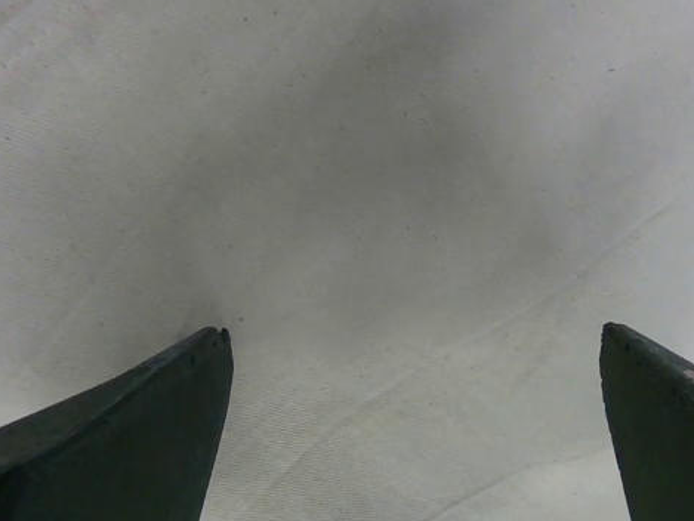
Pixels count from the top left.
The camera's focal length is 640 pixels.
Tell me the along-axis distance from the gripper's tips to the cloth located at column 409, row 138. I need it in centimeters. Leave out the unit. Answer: 3.9
